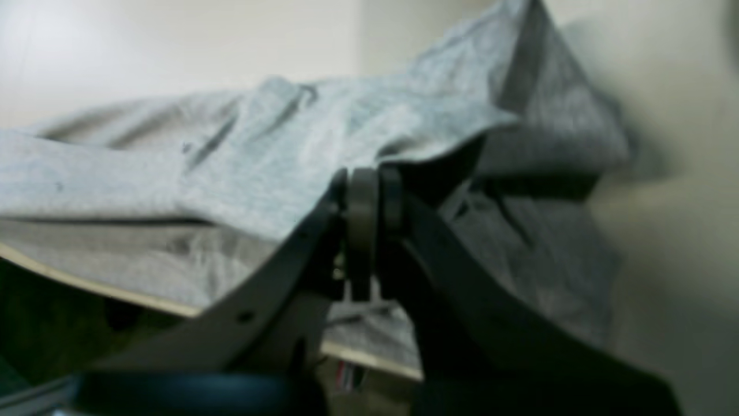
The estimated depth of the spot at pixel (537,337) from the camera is 5.3 cm.
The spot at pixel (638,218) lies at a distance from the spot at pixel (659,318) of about 5.2 cm.
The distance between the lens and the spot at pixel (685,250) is 15.7 cm.
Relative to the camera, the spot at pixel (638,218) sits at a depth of 16.4 cm.
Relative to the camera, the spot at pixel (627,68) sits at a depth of 16.7 cm.
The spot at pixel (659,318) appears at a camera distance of 16.0 cm.
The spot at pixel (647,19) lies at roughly 16.5 cm from the camera.
